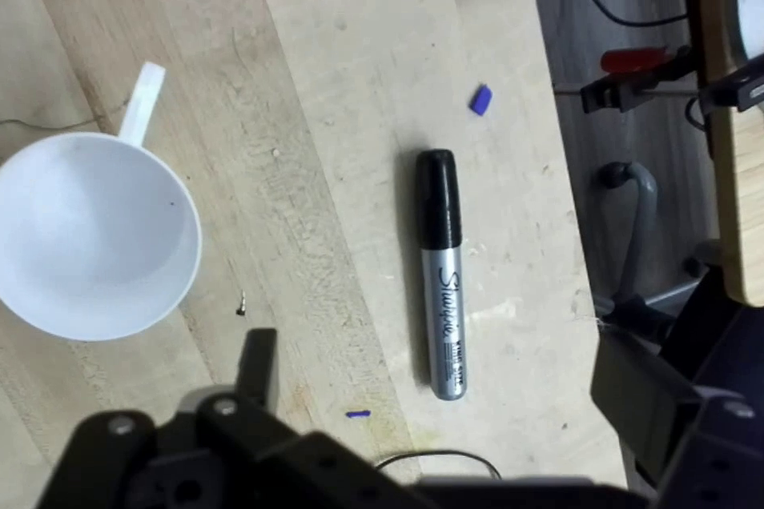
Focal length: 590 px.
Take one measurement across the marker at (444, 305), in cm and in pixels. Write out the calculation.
True span ≈ 13.8 cm
Opposite edges: (433, 149), (452, 399)
Span in the image = √((452 − 433)² + (399 − 149)²) = 251 px
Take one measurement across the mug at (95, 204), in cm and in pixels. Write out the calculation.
True span ≈ 7.2 cm
Opposite edges: (49, 137), (170, 312)
Span in the image = √((170 − 49)² + (312 − 137)²) = 213 px
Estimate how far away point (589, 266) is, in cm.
139.6
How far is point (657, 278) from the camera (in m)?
1.449
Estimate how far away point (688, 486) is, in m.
0.087
